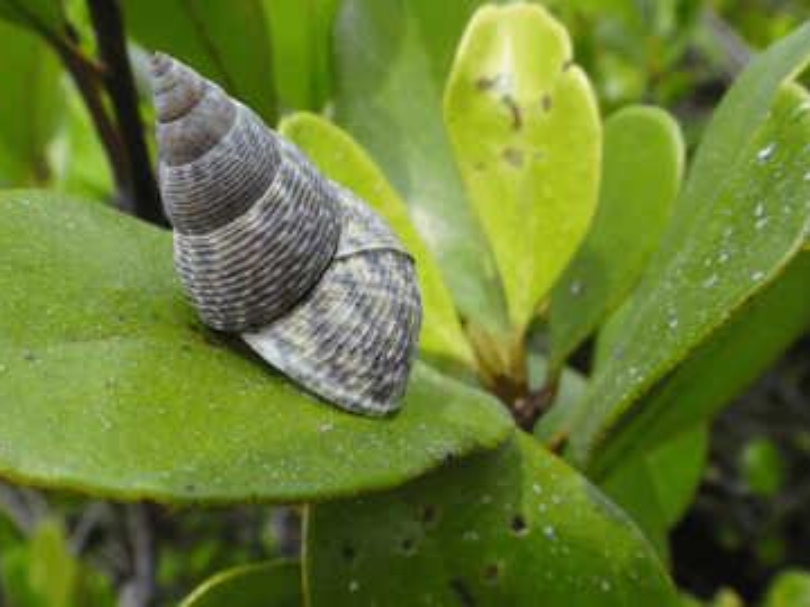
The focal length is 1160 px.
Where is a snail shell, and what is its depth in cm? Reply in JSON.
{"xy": [284, 248], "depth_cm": 7.2}
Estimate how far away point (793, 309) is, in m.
0.079
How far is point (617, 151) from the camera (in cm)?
9.0
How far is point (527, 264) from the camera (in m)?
0.086
